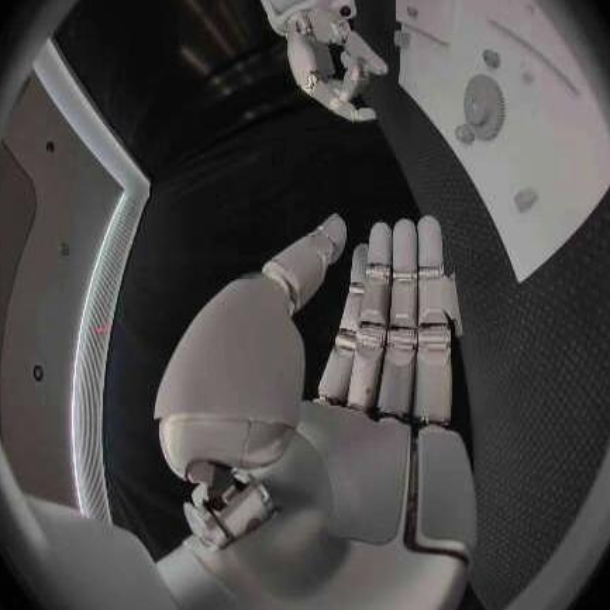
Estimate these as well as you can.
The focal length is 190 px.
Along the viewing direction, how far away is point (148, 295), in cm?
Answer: 89.9 cm.
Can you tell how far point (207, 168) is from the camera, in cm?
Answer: 111.7 cm.
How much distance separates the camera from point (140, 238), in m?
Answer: 1.078 m.
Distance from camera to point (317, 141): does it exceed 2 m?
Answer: No.
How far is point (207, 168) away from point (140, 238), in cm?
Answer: 66.2 cm.
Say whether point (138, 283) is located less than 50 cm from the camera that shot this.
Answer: No.
